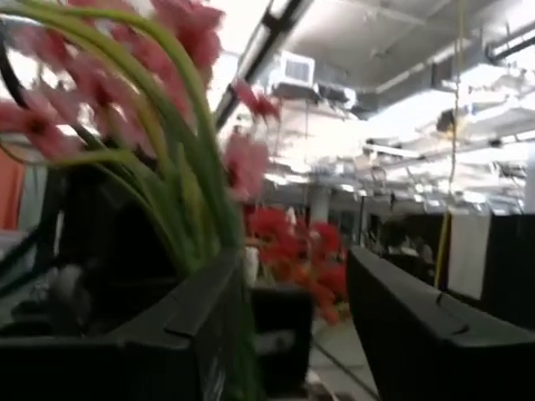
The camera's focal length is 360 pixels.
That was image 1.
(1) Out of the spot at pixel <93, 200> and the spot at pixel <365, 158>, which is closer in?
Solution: the spot at pixel <93, 200>
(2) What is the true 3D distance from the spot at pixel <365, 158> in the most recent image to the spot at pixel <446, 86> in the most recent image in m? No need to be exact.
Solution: 1.4 metres
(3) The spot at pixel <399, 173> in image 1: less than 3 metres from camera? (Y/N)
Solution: N
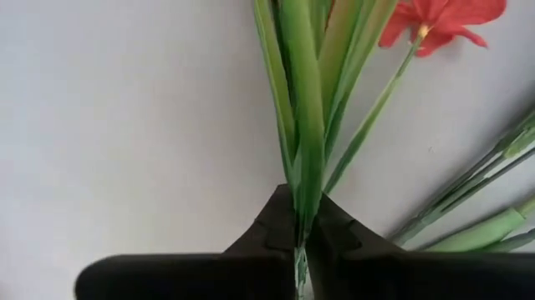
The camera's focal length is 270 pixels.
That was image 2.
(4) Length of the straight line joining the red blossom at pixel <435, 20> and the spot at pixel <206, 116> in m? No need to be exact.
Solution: 0.1 metres
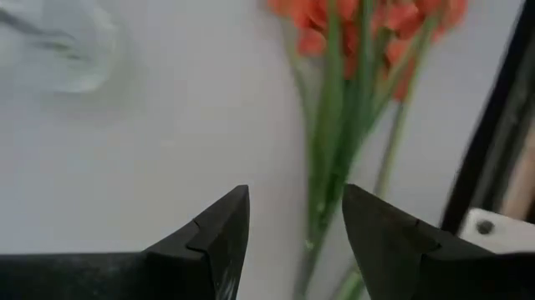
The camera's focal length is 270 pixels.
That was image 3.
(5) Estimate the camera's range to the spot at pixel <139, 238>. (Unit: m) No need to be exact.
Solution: 0.2 metres
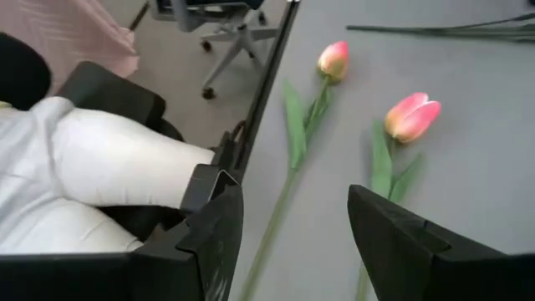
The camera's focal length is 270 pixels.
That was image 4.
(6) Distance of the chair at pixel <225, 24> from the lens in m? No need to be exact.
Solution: 1.1 metres
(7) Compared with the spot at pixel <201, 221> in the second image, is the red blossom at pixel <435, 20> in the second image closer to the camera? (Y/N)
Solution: Y
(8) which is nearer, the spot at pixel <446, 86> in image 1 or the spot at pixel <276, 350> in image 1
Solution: the spot at pixel <276, 350> in image 1
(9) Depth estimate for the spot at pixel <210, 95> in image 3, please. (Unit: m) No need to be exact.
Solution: 0.2 metres
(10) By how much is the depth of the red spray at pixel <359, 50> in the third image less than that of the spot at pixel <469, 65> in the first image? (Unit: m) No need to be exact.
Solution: 3.1 metres
